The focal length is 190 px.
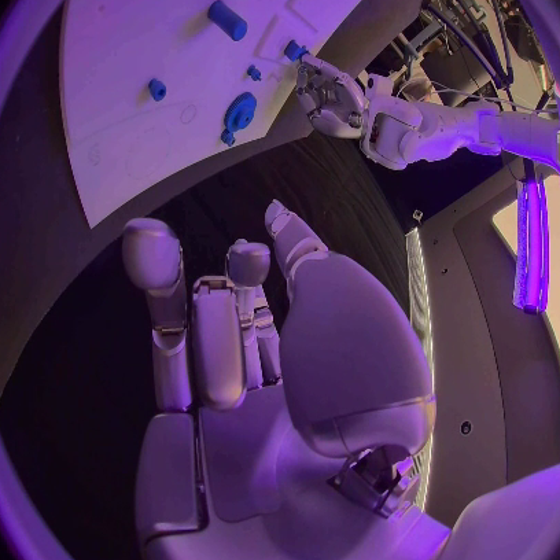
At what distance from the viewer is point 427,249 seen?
181.6 cm

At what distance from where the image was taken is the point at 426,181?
1930 millimetres

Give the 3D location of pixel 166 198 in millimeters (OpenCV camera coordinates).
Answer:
(-197, -111, 274)

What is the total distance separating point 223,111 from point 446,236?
2.553 metres

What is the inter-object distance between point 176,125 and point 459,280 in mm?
2114

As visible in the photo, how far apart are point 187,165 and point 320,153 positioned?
153.1 centimetres

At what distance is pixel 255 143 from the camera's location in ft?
1.326

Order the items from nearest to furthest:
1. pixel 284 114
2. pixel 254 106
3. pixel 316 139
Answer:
pixel 254 106, pixel 284 114, pixel 316 139

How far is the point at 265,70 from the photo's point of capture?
20.5 cm

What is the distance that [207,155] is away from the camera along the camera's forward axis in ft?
0.903

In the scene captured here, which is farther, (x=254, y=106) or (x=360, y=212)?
(x=360, y=212)

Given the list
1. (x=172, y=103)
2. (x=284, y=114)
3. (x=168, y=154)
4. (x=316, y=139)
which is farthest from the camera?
(x=316, y=139)

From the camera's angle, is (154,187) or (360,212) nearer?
(154,187)

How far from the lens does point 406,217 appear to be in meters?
2.205

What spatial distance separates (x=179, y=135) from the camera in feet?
0.615

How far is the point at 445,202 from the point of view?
1.908 metres

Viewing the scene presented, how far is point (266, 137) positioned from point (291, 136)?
0.180 m

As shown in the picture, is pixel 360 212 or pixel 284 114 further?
pixel 360 212

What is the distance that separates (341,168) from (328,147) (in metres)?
0.216

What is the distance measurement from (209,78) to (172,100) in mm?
48

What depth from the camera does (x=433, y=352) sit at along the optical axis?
1.113 m

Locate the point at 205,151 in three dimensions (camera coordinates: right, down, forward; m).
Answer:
(-0.125, -0.167, 0.262)

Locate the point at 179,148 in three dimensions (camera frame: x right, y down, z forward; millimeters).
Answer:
(-140, -141, 207)
